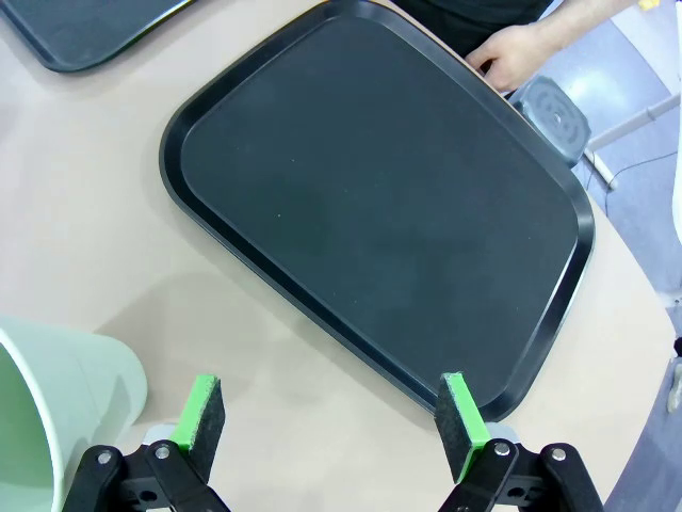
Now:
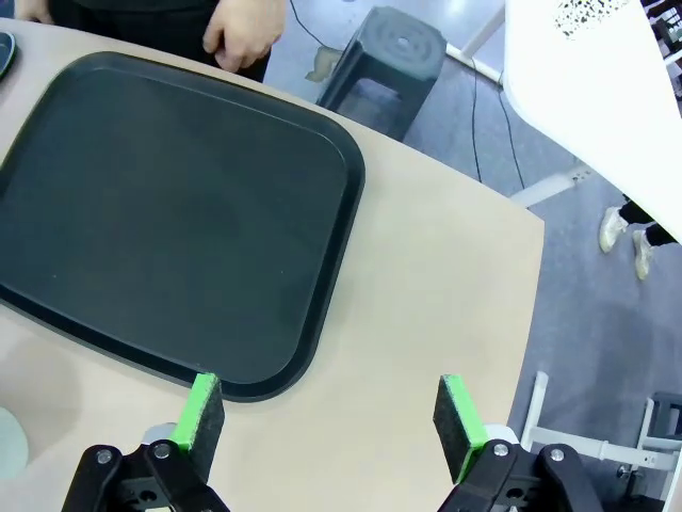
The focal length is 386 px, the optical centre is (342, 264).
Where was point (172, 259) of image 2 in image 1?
[422, 253]
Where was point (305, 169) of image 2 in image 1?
[549, 217]
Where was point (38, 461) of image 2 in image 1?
[148, 425]
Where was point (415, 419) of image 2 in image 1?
hidden
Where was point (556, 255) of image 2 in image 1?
hidden
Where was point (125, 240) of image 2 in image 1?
[377, 211]
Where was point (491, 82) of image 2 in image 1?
[603, 182]
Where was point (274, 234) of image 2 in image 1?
[516, 267]
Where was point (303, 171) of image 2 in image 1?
[547, 218]
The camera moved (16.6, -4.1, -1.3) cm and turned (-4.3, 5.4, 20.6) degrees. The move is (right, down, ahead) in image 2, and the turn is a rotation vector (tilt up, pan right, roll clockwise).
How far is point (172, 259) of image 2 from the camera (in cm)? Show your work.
Match in image 1: (422, 253)
Lens distortion: too large to triangulate
Depth by eye ≈ 30.0 cm
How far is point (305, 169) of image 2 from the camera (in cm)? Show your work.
Match in image 1: (549, 217)
Lens distortion: too large to triangulate
Depth by eye ≈ 34.5 cm
